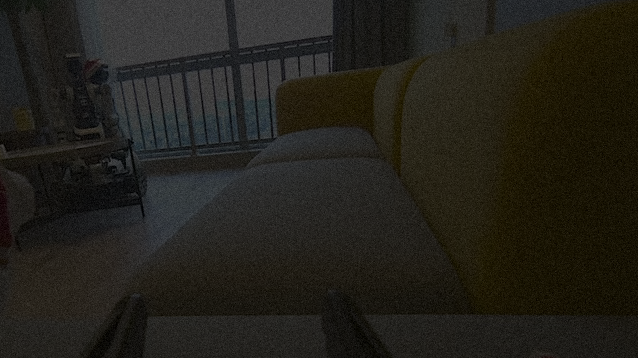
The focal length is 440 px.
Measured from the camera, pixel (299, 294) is 0.67 m away.
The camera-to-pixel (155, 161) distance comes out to 3.58 m.
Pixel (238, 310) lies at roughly 0.66 m from the camera.
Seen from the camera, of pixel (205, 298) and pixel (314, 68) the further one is pixel (314, 68).
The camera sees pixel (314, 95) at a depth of 2.63 m.
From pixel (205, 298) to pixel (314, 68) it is 3.00 m.
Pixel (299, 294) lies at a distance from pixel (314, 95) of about 2.07 m.
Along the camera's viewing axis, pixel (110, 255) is 1.73 m out.
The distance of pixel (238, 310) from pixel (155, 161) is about 3.19 m.
